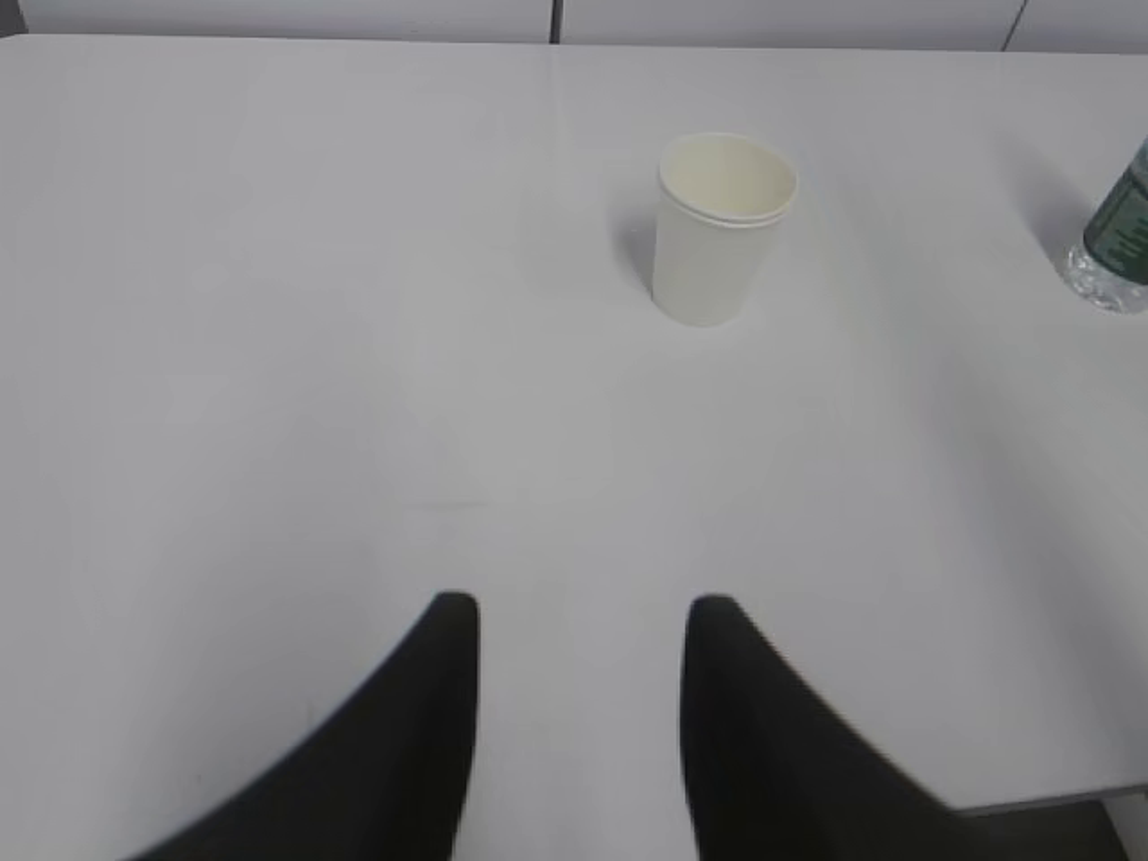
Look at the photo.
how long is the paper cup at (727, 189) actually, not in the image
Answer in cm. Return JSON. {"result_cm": 10.1}
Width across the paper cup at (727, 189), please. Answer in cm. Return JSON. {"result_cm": 6.0}
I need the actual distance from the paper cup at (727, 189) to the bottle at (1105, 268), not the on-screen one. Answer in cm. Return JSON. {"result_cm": 23.4}
